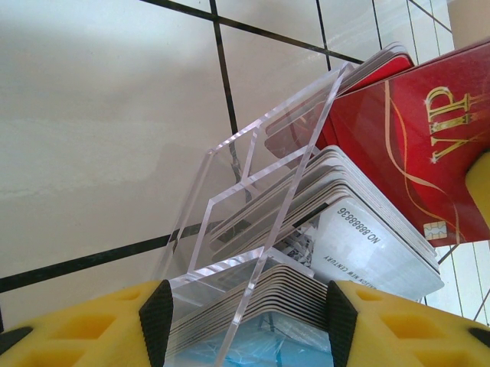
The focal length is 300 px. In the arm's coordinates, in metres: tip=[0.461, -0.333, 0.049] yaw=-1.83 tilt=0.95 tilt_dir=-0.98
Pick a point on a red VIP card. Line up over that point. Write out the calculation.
Red VIP card: pixel (417, 130)
Spot straight below the gripper: (248, 295)
Error right in the image ≈ 0.037 m
Error up in the image ≈ 0.052 m
Image right, in the arm's axes = (cos(yaw), sin(yaw)) = (cos(-1.83), sin(-1.83)) = (-0.256, -0.967)
Image up, in the arm's axes = (-sin(yaw), cos(yaw)) = (0.967, -0.256)
Move = error right * image right + error up * image up = 0.037 * (-0.256, -0.967) + 0.052 * (0.967, -0.256) = (0.041, -0.049) m
New position = tip + move = (0.461, -0.333) + (0.041, -0.049) = (0.502, -0.382) m
Distance to move = sqrt(0.041^2 + (-0.049)^2) = 0.064 m
Lined up to begin with (within 0.02 m)? 0.064 >= 0.02, so no
